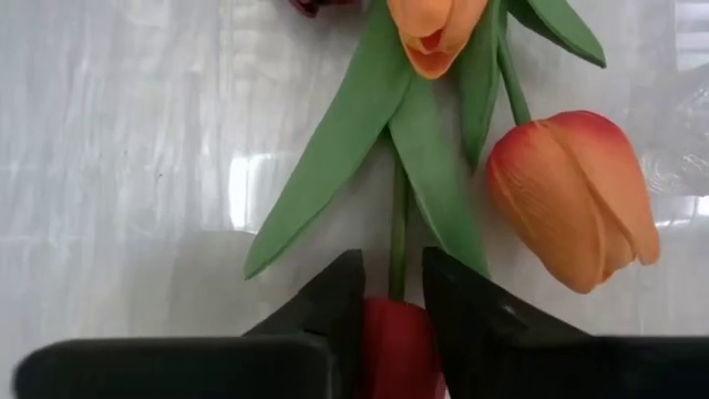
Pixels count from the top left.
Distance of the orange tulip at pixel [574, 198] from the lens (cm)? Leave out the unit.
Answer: 8.7
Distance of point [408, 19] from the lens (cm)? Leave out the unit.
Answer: 8.3
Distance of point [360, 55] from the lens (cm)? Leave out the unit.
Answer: 9.8
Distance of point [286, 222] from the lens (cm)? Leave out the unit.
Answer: 9.6
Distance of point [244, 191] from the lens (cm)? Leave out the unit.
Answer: 10.8
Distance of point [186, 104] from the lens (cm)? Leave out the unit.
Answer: 10.6
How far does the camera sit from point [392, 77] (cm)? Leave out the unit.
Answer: 9.7
